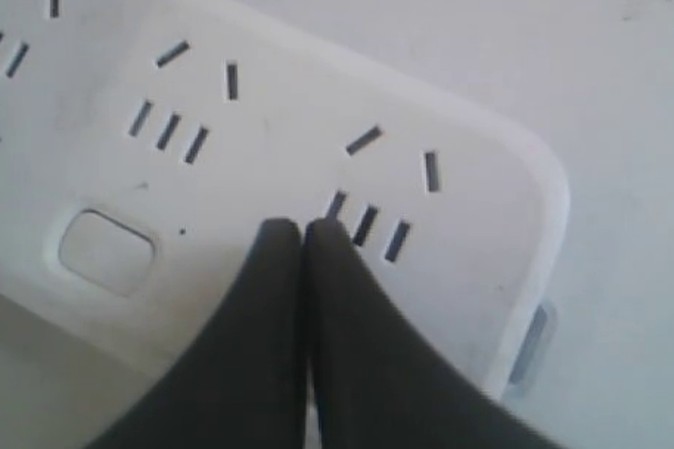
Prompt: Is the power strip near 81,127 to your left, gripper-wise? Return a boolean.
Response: true

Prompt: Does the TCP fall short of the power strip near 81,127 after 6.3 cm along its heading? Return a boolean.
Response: false

